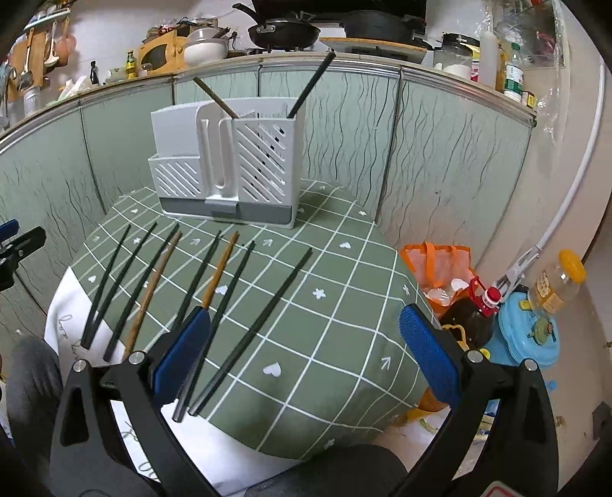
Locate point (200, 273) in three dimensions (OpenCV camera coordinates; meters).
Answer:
(-0.125, 0.035, 0.266)

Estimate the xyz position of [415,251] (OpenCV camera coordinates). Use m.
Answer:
(0.316, 0.019, 0.612)

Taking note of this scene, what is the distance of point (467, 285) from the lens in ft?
1.86

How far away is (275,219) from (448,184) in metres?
0.56

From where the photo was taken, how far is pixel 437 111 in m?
0.49

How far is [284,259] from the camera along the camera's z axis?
30.1 cm

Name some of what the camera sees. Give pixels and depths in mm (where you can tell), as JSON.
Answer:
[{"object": "red cap", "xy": [491, 294], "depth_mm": 412}, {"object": "yellow-lidded jar", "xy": [559, 283]}, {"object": "blue round container", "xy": [532, 337]}, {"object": "orange bag", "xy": [436, 267], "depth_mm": 595}, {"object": "green checked tablecloth", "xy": [343, 275], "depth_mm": 281}]

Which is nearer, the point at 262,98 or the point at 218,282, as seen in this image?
the point at 218,282

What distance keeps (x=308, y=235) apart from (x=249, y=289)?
0.13m

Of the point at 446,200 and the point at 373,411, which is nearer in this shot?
the point at 373,411

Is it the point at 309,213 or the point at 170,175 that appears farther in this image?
the point at 309,213

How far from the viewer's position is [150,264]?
26.9 cm

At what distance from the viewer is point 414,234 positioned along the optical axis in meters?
0.74

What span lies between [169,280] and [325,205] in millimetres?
284

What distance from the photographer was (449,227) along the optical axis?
0.67 m

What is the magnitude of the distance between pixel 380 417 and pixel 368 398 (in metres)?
0.07

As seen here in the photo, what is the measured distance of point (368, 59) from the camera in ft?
1.61

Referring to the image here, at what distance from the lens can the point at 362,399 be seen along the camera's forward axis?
7.02 inches
